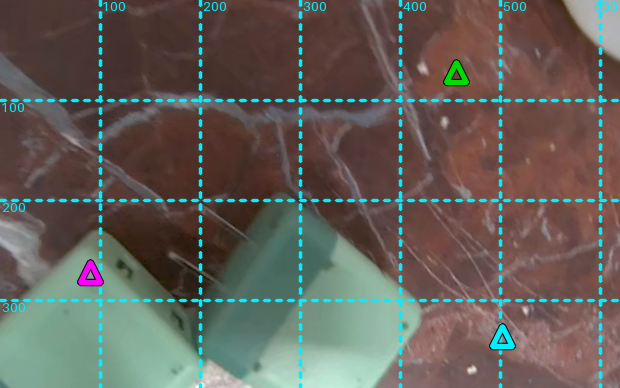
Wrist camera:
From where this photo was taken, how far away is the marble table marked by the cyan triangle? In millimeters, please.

161 millimetres

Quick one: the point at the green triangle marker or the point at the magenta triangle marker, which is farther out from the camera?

the point at the green triangle marker

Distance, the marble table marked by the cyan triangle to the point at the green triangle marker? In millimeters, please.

81 millimetres

